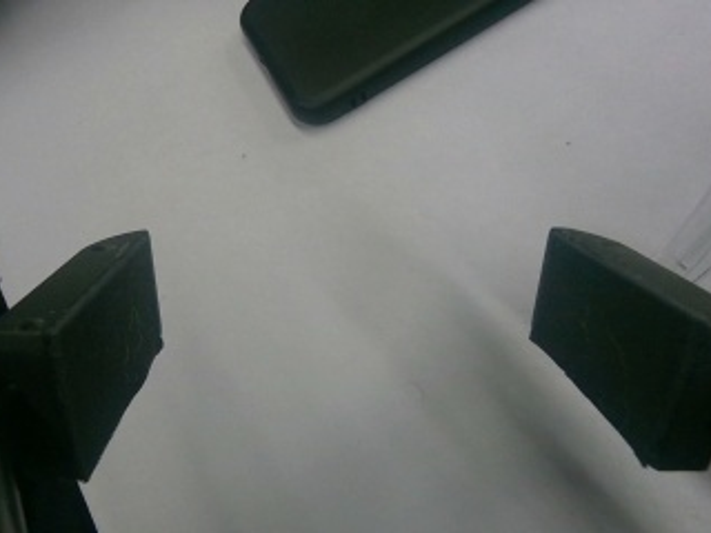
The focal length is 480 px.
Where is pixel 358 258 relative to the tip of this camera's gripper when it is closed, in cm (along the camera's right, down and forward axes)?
(0.2, -0.9, 4.2)

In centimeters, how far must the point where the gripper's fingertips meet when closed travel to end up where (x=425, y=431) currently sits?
4.6

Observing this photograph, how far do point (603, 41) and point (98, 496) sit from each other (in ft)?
0.717

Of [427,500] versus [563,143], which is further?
[563,143]

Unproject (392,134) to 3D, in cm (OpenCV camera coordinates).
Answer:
(1.2, -4.6, 17.0)

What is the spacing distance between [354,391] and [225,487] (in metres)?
0.047

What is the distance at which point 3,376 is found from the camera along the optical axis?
6.2cm

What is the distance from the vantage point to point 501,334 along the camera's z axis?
0.135m

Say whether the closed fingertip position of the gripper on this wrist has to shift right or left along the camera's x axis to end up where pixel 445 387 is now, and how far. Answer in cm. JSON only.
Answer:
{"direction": "right", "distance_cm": 2.5}

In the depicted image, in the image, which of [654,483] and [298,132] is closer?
[654,483]

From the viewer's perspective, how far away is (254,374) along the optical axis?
0.149m

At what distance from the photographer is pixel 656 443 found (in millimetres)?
74

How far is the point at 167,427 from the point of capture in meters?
0.149

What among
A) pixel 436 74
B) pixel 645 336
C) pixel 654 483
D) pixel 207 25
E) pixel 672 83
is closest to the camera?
pixel 645 336

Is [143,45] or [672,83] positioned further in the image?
[143,45]

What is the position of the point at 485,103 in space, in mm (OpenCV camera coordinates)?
(43, -55, 165)

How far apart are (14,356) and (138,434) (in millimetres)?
102

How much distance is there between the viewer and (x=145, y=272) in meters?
0.091

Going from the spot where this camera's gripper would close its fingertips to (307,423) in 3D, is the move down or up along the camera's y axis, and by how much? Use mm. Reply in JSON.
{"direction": "down", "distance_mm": 39}

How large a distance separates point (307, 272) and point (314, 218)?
2.0 centimetres

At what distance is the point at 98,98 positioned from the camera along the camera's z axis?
0.727 feet

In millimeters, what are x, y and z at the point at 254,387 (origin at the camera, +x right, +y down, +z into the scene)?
(-31, 37, 147)

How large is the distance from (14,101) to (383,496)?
0.872 ft

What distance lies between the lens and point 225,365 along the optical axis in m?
0.152

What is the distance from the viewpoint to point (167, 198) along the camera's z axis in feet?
0.609

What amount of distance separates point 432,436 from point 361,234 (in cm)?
6.5

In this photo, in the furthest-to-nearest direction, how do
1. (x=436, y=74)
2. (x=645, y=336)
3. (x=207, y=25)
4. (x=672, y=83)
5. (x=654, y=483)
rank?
1. (x=207, y=25)
2. (x=436, y=74)
3. (x=672, y=83)
4. (x=654, y=483)
5. (x=645, y=336)
